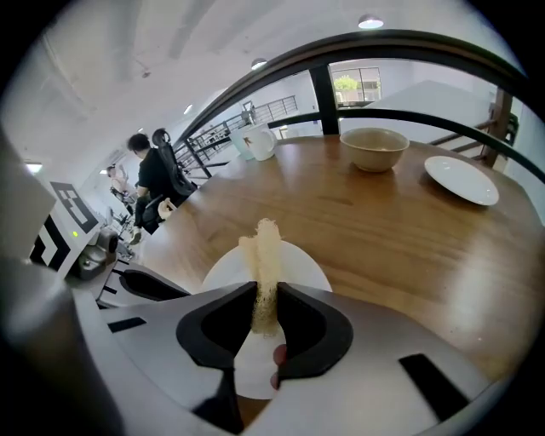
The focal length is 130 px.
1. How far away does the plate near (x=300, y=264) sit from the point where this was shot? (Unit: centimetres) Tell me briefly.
In this image, the depth of the plate near (x=300, y=264) is roughly 12.1 cm.
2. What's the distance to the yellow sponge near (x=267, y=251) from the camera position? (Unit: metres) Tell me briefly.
The yellow sponge near (x=267, y=251) has a depth from the camera of 0.108 m.
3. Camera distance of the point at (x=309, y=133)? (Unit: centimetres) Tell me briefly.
The depth of the point at (x=309, y=133) is 43.3 cm.
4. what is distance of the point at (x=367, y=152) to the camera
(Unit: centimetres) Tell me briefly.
The distance between the lens and the point at (x=367, y=152) is 14.7 cm.
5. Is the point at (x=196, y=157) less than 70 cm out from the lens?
No.
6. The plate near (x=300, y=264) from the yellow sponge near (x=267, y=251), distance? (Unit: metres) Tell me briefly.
As the crow flies, the plate near (x=300, y=264) to the yellow sponge near (x=267, y=251) is 0.038 m.
